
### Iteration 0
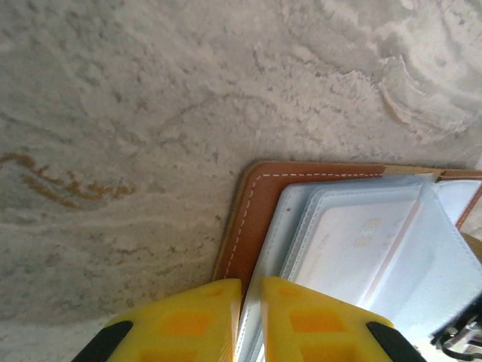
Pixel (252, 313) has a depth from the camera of 0.10 metres.
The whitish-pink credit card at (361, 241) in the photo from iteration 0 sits 0.11 metres from the camera.
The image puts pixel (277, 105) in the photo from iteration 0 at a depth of 0.07 metres.

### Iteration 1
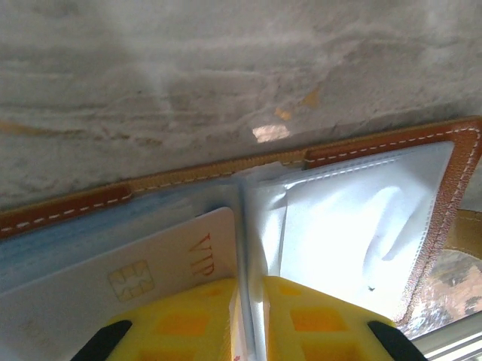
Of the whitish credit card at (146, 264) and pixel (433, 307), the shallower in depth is the whitish credit card at (146, 264).
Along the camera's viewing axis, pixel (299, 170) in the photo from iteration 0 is 0.08 metres out.
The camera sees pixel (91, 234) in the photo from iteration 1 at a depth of 0.06 metres.
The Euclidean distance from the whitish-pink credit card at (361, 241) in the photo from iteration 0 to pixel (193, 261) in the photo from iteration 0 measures 0.07 metres.
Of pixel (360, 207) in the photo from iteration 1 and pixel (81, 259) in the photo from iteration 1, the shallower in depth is pixel (81, 259) in the photo from iteration 1.
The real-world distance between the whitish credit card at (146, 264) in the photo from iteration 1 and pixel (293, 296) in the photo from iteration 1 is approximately 0.04 metres.
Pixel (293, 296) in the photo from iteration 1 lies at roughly 0.07 metres from the camera.
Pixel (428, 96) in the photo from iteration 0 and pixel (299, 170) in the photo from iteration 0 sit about 0.06 metres from each other.
